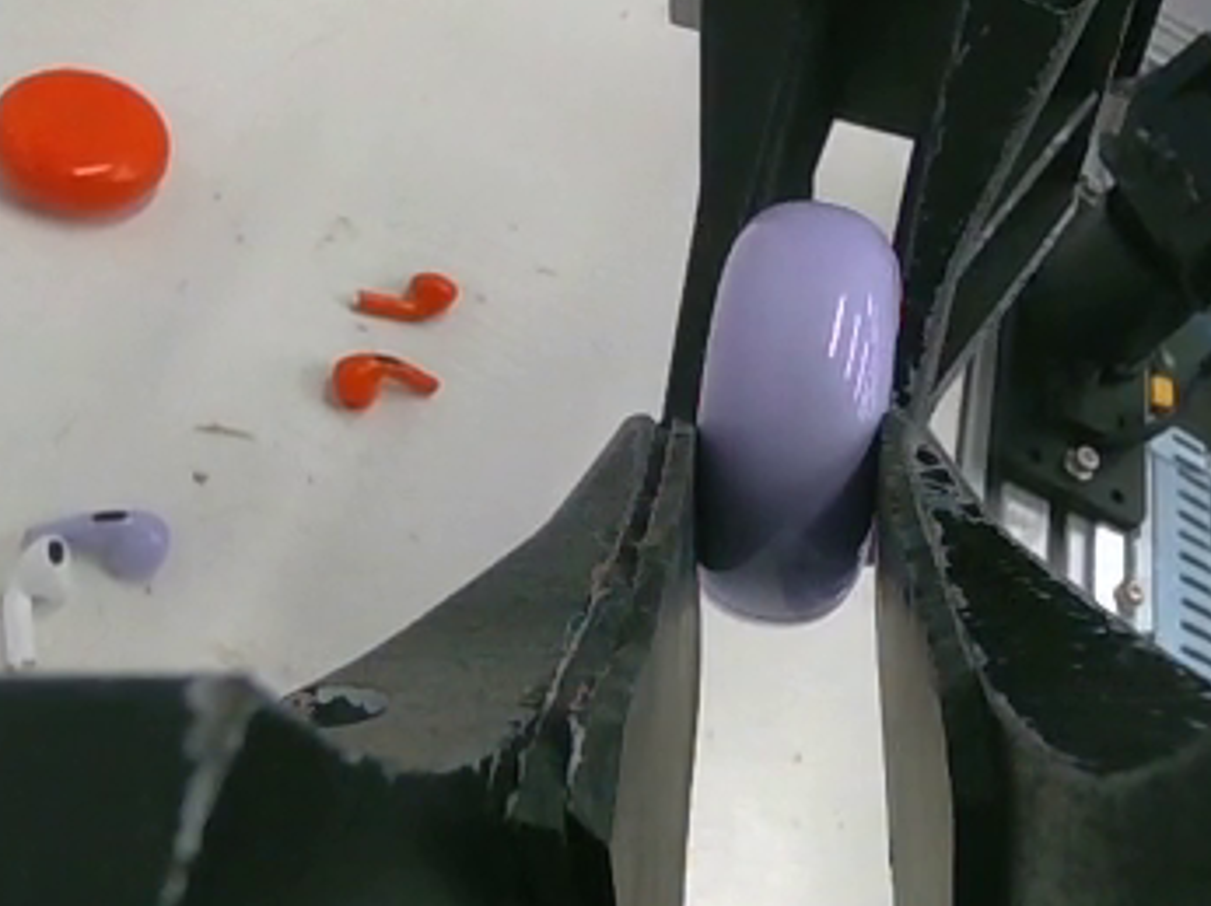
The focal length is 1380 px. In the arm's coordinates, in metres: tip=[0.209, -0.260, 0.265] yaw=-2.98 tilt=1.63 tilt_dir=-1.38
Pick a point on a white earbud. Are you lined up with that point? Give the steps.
White earbud: at (36, 589)
Spot straight below the gripper: (789, 452)
Error right in the image ≈ -0.092 m
Error up in the image ≈ 0.085 m, ignoring height (the point only appears below the landing spot because of the viewpoint)
Image right, in the arm's axes = (cos(yaw), sin(yaw)) = (cos(-2.98), sin(-2.98)) = (-0.987, -0.161)
Image up, in the arm's axes = (-sin(yaw), cos(yaw)) = (0.161, -0.987)
Move = error right × image right + error up × image up = -0.092 × (-0.987, -0.161) + 0.085 × (0.161, -0.987) = (0.104, -0.069) m
New position = tip + move = (0.209, -0.260) + (0.104, -0.069) = (0.313, -0.329) m
Distance to move = √(0.104² + (-0.069)²) = 0.125 m
Lined up (within 0.02 m)? 0.125 ≥ 0.02, so no
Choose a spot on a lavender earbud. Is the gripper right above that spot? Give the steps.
Lavender earbud: at (799, 362)
Spot straight below the gripper: (789, 452)
Error right in the image ≈ -0.005 m
Error up in the image ≈ 0.002 m
Image right, in the arm's axes = (cos(yaw), sin(yaw)) = (cos(-2.98), sin(-2.98)) = (-0.987, -0.161)
Image up, in the arm's axes = (-sin(yaw), cos(yaw)) = (0.161, -0.987)
Move = error right × image right + error up × image up = -0.005 × (-0.987, -0.161) + 0.002 × (0.161, -0.987) = (0.005, -0.001) m
New position = tip + move = (0.209, -0.260) + (0.005, -0.001) = (0.214, -0.261) m
Distance to move = √(0.005² + (-0.001)²) = 0.005 m
Lined up (within 0.02 m)? 0.005 < 0.02, so yes
